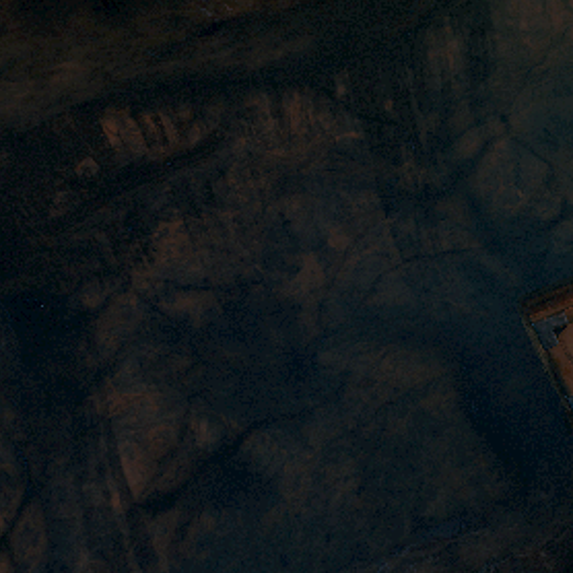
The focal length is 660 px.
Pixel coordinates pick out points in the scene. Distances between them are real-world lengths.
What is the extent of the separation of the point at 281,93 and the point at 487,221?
3.51 metres

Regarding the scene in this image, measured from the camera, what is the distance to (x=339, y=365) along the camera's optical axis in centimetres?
843

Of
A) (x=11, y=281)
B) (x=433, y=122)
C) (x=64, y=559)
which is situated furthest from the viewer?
(x=433, y=122)

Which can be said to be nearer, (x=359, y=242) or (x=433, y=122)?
(x=433, y=122)

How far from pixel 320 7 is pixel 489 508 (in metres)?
5.09

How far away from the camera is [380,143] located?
8.04 meters

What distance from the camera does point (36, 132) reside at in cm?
671

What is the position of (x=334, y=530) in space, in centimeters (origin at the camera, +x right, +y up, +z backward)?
(56, -243, -725)

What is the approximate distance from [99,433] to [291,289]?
2.82m

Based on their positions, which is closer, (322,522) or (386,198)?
(322,522)

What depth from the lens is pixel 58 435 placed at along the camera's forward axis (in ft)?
25.3

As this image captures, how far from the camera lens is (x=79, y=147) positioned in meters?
6.89

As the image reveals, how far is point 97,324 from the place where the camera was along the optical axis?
7.98 metres

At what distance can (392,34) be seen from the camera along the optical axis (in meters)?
7.32

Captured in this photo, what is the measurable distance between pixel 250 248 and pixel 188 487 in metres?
2.75

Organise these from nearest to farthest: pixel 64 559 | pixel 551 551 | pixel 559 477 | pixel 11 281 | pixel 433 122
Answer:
pixel 551 551 → pixel 559 477 → pixel 64 559 → pixel 11 281 → pixel 433 122

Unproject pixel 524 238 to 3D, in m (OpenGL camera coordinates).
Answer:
(3.39, 0.70, -8.98)

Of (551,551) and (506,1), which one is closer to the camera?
(551,551)

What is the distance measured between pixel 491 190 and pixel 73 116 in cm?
535

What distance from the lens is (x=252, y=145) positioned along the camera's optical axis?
25.2 ft

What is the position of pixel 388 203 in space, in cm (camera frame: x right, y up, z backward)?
(140, 115, -872)

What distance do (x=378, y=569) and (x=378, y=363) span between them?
2.39 metres

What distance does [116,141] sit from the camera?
6801mm
